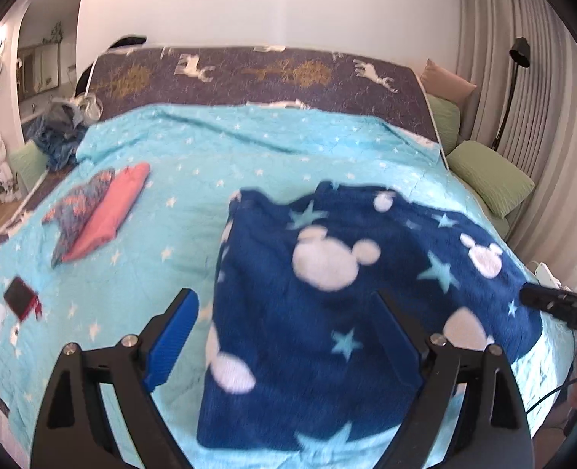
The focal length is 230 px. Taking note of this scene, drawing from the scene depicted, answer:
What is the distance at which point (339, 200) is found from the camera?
300mm

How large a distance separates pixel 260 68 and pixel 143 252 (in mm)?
1065

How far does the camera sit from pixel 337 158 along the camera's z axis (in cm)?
58.8

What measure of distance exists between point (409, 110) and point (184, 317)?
50.80 inches

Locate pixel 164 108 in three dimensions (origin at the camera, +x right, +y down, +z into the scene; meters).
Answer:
(-0.535, -0.546, 0.804)

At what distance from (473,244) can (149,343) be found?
0.365 meters

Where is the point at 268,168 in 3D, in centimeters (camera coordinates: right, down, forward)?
(-4.2, -13.9, 48.6)

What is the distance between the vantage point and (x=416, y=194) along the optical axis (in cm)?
48.2

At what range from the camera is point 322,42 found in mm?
998

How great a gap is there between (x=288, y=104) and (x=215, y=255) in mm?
842

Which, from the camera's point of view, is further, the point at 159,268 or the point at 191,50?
the point at 191,50

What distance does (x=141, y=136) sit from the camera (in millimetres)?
731

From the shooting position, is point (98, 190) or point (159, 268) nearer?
point (159, 268)

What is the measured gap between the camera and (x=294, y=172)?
48.2 cm

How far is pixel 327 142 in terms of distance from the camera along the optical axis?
802mm

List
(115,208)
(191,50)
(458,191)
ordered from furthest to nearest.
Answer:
1. (191,50)
2. (458,191)
3. (115,208)

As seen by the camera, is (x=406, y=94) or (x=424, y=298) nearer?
(x=424, y=298)

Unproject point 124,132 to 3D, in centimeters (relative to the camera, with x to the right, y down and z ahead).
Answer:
(-68.8, -42.6, 74.1)

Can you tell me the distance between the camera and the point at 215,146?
0.721m

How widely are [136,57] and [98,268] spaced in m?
1.245

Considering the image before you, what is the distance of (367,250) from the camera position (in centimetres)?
22.3

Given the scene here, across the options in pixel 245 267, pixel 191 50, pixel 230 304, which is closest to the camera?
pixel 230 304

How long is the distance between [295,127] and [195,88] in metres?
0.544
